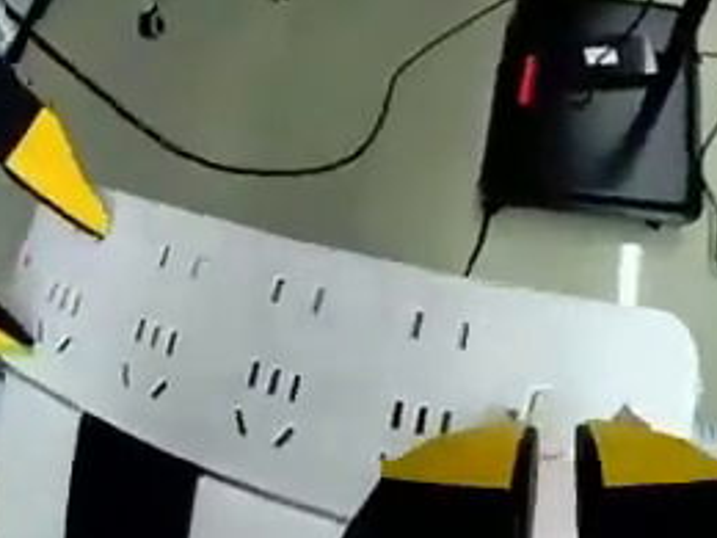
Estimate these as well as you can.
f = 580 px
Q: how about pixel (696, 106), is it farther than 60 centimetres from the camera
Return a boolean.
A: True
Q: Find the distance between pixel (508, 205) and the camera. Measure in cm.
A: 91.7 centimetres.
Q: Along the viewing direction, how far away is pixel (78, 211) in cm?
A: 17.2 centimetres.
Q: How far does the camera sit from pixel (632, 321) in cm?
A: 14.6 centimetres.
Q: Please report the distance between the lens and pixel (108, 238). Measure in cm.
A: 18.8 centimetres.
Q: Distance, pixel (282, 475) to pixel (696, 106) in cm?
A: 95.3 centimetres.
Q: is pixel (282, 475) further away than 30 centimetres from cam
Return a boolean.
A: False
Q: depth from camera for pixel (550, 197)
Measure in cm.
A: 88.1 centimetres.
